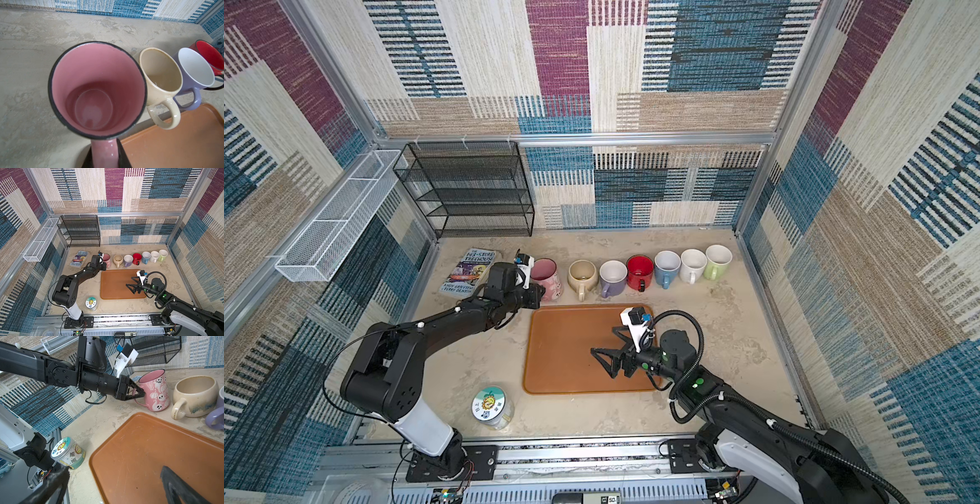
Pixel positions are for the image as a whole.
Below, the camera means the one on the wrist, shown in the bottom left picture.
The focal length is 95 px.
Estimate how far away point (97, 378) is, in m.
0.272
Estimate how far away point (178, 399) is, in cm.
26.0
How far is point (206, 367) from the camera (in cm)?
43.9
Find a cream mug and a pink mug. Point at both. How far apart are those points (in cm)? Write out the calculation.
Cream mug: pixel (194, 400), depth ≈ 23.2 cm
Pink mug: pixel (157, 394), depth ≈ 31.7 cm
Difference in the image plane ≈ 6.5 cm
Depth difference = 31.7 - 23.2 = 8.5 cm
Straight-line distance = √(difference in the image plane² + depth difference²) = √(6.5² + 8.5²) = 10.7 cm
